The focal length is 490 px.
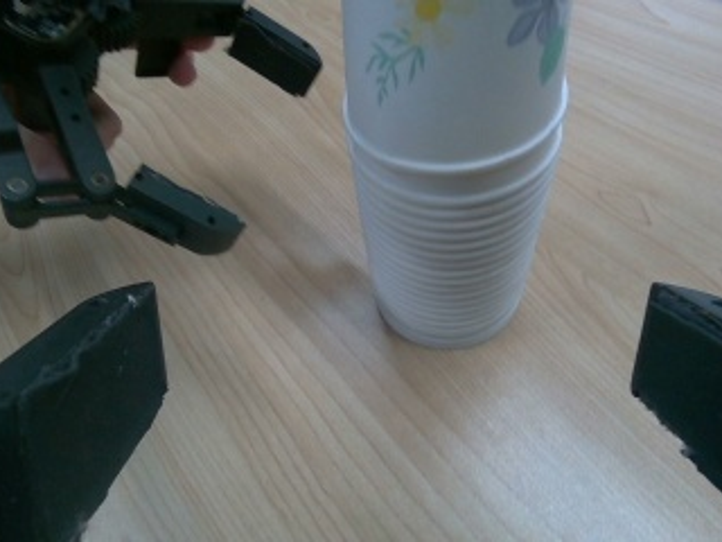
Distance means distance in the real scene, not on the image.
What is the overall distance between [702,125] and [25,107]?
0.344 m

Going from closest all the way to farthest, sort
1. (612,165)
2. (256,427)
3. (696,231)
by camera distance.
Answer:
(256,427), (696,231), (612,165)

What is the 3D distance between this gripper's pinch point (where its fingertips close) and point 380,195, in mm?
62

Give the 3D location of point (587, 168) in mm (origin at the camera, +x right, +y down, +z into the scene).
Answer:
(130, -59, 283)

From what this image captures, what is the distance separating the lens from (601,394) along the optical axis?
0.686 feet

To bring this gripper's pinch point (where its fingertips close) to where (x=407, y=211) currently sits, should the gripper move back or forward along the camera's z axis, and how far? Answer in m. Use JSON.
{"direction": "forward", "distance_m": 0.048}

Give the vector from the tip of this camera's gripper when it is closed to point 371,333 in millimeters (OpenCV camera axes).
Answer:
(-2, 22, 127)

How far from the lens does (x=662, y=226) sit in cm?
25.4

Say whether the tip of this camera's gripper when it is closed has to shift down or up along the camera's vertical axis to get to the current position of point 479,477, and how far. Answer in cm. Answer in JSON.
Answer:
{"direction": "down", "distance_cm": 7.4}

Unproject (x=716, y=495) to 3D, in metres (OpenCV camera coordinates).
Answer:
(0.132, 0.084, 0.183)

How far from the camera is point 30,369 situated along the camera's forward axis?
0.199ft

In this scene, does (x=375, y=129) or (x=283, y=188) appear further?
(x=283, y=188)

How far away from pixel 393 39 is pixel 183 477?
19.2 centimetres

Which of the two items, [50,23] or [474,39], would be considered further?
[50,23]

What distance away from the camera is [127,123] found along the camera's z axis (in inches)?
14.43

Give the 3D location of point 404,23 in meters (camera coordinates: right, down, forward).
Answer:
(0.010, -0.059, 0.116)

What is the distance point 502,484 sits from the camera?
194 mm

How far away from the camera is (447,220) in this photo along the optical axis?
0.157 meters

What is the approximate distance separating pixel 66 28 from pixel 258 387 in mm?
160

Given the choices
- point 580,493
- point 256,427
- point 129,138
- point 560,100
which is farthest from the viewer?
point 129,138

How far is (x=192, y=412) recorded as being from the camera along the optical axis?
22.7cm

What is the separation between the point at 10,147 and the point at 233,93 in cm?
24.9

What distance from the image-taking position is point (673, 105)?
302 mm

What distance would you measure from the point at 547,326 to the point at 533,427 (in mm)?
49

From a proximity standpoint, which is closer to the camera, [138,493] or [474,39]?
[474,39]

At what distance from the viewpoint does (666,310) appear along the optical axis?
81 mm

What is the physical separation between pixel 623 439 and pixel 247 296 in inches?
7.34
